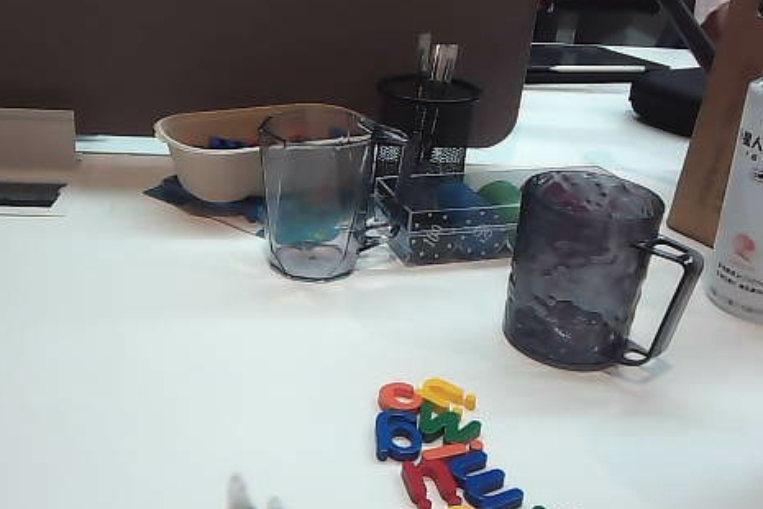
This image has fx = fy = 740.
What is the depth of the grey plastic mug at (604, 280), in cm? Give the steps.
Physical span ≈ 11.4 cm
Edges: (592, 370), (618, 178)
Span in the image = √((618 − 592)² + (370 − 178)²) = 194 px
Distance from the camera = focal length × physical span / span in the image = 740 × 11.4 / 194 = 43.5 cm
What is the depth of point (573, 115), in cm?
97.0
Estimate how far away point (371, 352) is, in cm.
44.7
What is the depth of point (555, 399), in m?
0.414
